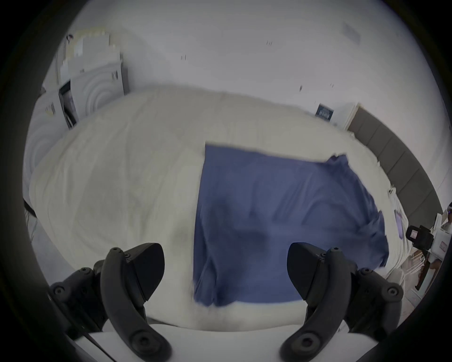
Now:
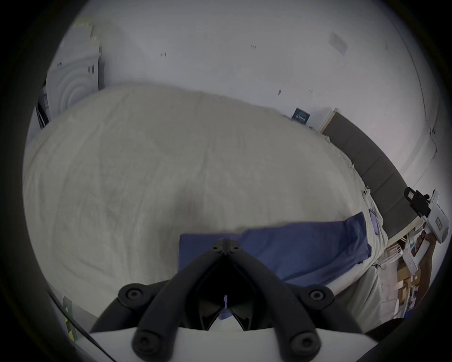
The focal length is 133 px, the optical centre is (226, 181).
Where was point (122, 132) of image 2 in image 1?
[147, 129]
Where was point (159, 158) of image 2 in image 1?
[180, 150]
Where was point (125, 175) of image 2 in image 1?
[149, 164]
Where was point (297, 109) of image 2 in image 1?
[320, 106]
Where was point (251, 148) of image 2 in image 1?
[270, 142]
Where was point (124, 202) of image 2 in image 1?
[145, 187]
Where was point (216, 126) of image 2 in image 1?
[236, 122]
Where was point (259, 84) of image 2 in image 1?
[279, 82]
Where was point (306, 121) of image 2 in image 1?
[330, 118]
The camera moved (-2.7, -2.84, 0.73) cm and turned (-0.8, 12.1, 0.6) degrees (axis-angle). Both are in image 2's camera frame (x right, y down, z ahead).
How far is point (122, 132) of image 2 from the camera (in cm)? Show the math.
In image 1: (147, 129)
Lens distortion: too large to triangulate
Estimated depth ≈ 30.1 cm
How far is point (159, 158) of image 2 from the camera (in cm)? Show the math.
In image 1: (180, 150)
Lens distortion: too large to triangulate
Estimated depth ≈ 28.3 cm
